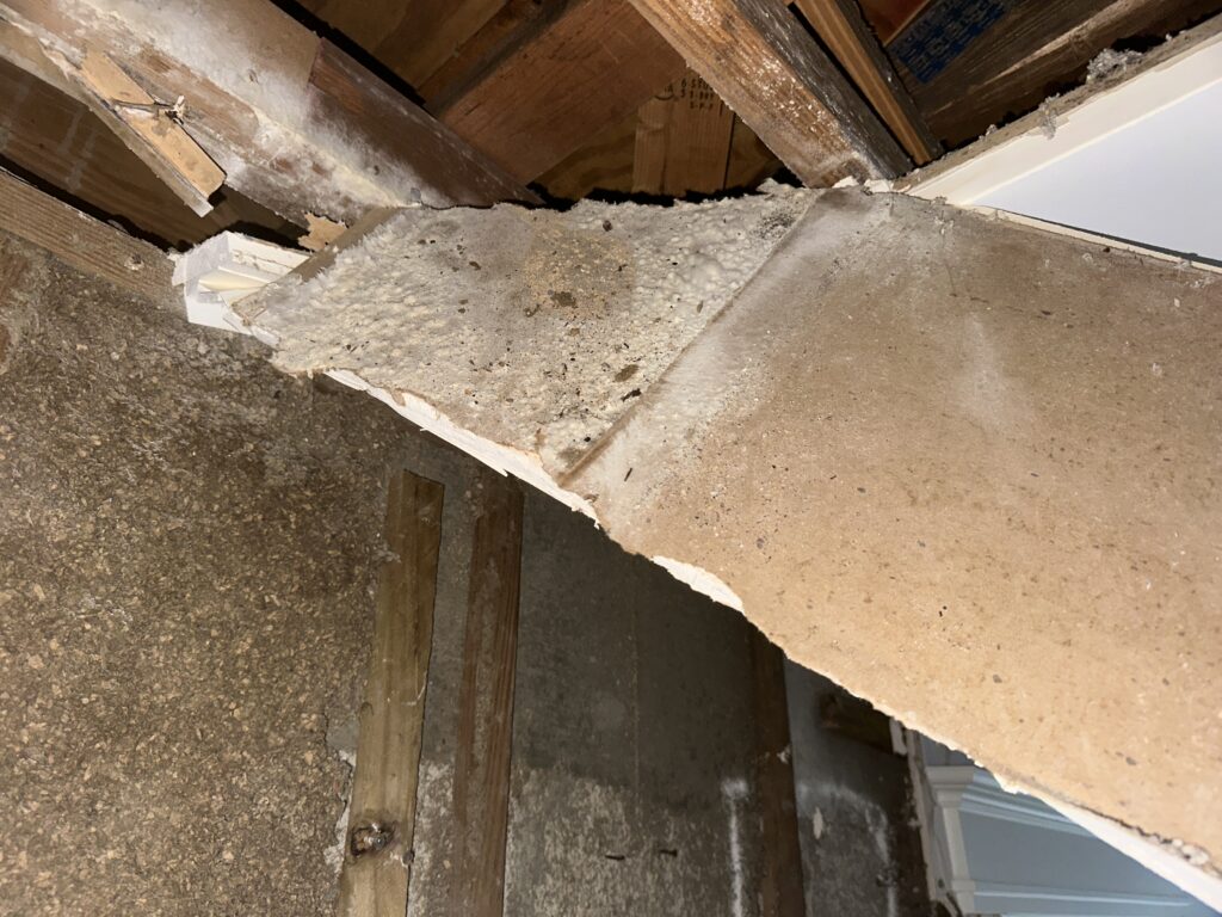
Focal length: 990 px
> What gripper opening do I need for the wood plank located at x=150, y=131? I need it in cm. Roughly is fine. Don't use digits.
Five centimetres
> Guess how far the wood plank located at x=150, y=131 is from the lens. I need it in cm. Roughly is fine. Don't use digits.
Eighty centimetres
